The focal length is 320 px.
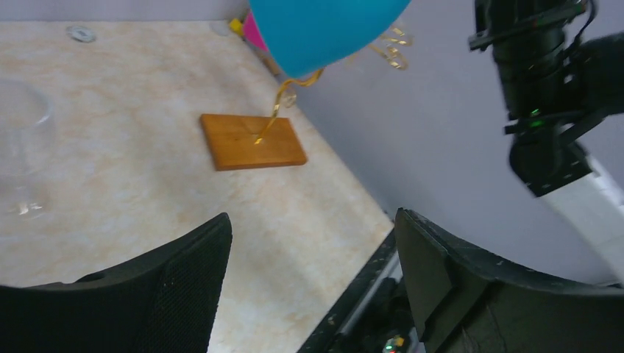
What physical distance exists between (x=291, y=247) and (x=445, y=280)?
1.692 ft

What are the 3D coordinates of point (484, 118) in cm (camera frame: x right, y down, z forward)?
(34.7, -12.1, 65.5)

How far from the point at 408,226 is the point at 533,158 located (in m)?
0.269

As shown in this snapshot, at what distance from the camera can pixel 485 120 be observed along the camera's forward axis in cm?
65.7

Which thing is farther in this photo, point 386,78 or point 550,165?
point 386,78

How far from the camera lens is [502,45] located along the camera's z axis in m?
0.278

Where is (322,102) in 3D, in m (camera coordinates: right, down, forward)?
(0.015, -0.199, 0.859)

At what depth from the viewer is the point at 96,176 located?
462 mm

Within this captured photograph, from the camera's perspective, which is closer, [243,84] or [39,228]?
[39,228]

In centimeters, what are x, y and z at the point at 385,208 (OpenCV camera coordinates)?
(17.6, 8.3, 82.4)

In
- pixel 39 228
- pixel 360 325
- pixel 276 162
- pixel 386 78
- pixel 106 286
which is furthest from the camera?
pixel 386 78

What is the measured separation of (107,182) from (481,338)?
1.726 feet

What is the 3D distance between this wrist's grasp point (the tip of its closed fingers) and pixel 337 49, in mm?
120

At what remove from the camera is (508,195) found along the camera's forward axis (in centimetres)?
68.7

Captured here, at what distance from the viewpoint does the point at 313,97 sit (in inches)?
33.72

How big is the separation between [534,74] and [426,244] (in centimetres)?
26.8

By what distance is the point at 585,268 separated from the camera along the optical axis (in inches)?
25.72

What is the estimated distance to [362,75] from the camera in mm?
773

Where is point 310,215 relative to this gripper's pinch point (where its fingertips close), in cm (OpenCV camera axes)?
(-1.5, 6.1, 51.0)

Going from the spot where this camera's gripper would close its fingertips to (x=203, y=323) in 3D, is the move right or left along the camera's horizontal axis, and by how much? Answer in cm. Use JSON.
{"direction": "left", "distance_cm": 3.9}

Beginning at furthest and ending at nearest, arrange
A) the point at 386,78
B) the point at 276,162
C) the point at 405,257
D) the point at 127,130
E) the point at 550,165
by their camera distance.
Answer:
1. the point at 386,78
2. the point at 276,162
3. the point at 127,130
4. the point at 550,165
5. the point at 405,257

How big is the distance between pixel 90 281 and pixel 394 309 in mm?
538

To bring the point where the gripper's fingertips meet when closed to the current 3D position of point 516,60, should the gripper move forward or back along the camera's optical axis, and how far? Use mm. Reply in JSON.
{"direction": "forward", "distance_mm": 134}

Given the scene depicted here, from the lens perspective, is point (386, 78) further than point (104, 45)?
Yes

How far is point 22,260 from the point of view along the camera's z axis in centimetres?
36.8

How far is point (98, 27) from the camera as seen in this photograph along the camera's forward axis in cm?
60.3

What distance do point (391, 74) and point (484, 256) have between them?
702 millimetres
